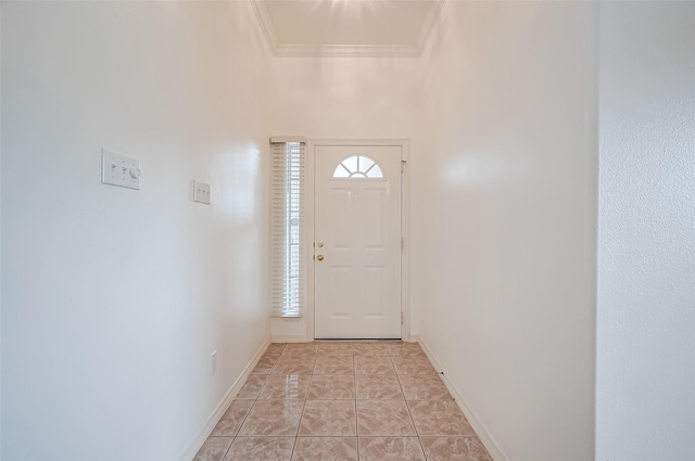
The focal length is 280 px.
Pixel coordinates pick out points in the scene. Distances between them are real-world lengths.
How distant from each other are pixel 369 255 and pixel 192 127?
192 centimetres

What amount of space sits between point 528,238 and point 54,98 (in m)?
1.59

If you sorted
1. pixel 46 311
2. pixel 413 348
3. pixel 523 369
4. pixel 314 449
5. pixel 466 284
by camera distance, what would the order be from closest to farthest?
pixel 46 311 → pixel 523 369 → pixel 314 449 → pixel 466 284 → pixel 413 348

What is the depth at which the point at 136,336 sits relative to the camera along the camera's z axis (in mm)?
1016

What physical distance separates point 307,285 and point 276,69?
2.22 m

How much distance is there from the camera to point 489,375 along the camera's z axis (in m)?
1.42

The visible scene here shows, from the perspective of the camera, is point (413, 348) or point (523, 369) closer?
point (523, 369)

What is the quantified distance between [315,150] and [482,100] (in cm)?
170

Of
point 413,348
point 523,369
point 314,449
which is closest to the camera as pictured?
point 523,369

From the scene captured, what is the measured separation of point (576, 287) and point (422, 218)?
1884 mm

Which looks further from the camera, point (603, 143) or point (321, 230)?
point (321, 230)

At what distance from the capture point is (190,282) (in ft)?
4.50

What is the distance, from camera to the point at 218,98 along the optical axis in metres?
1.69

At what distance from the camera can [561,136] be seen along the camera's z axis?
3.08ft

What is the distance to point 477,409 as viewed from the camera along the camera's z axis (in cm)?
155

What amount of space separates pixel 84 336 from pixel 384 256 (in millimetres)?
2335

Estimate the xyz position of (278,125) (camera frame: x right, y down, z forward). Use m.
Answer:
(-0.70, -1.07, 2.83)

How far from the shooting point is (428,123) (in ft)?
8.43

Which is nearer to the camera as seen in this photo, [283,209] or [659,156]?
[659,156]

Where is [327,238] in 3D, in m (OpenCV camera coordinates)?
(-0.20, 0.08, 2.83)

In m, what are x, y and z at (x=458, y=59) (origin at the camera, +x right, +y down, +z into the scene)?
(0.75, -1.16, 1.89)

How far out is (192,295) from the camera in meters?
1.39

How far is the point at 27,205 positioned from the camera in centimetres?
68
